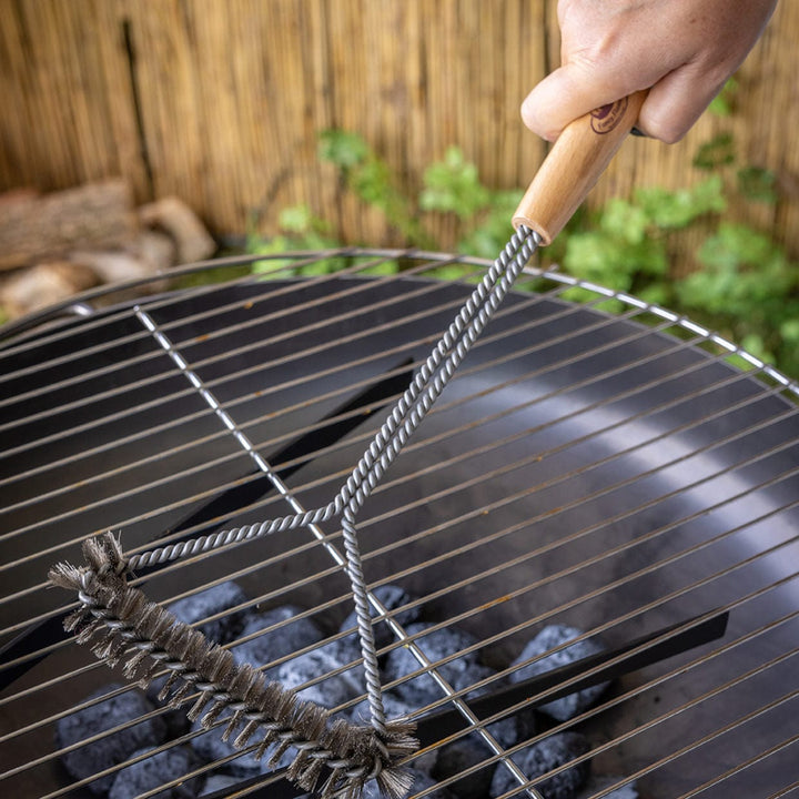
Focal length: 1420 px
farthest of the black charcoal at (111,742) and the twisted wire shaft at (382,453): the black charcoal
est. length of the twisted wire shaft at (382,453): 0.263 meters
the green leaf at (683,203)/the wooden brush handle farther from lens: the green leaf
